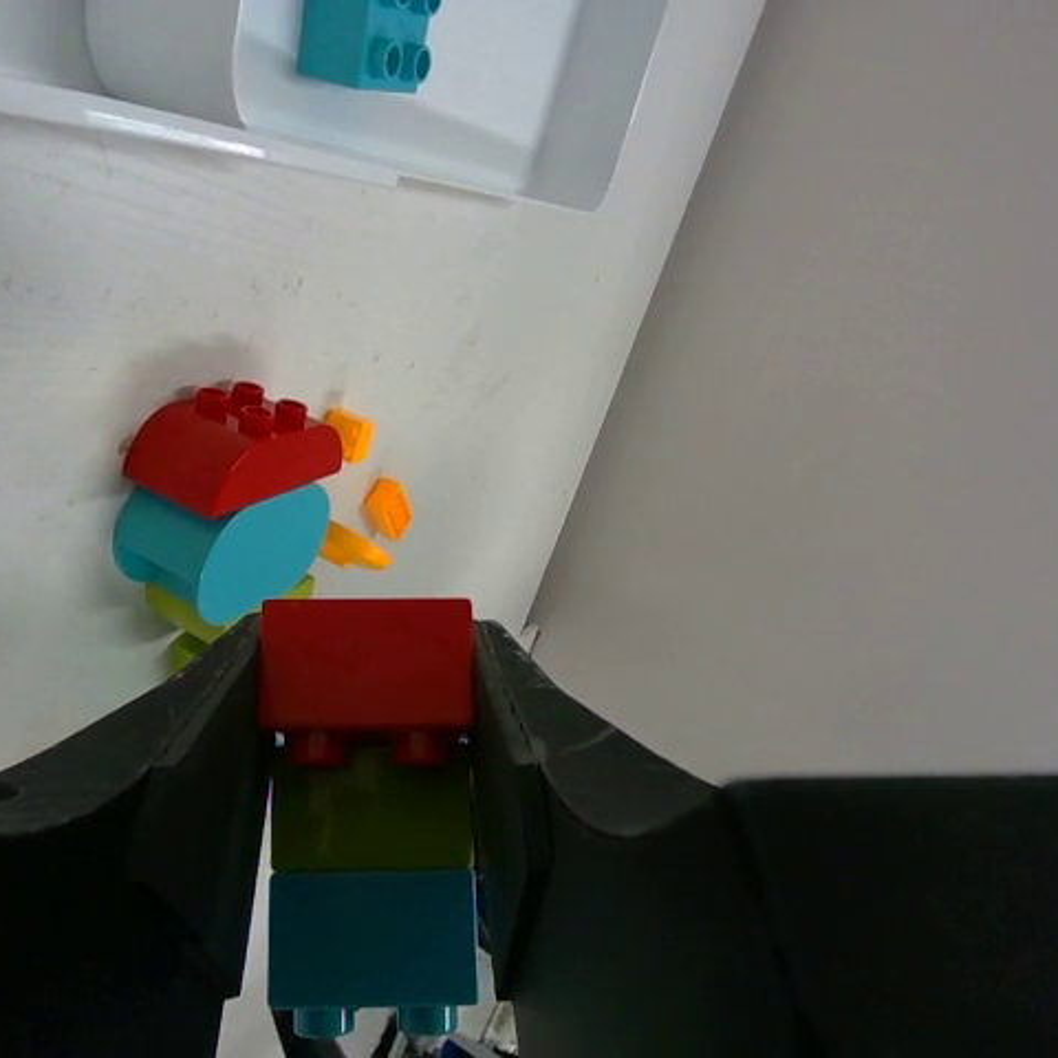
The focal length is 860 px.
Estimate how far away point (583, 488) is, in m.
0.796
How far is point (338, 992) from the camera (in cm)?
12.9
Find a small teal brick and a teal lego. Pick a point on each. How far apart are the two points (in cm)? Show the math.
Small teal brick: pixel (358, 937), depth: about 13.1 cm
Teal lego: pixel (366, 45), depth: about 21.1 cm
Gap across the image: about 18.3 cm
Depth gap = 21.1 - 13.1 = 8.0 cm
Distance = sqrt(gap across the image^2 + depth gap^2) = sqrt(18.3^2 + 8.0^2) = 20.0 cm
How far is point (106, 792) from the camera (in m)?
0.074
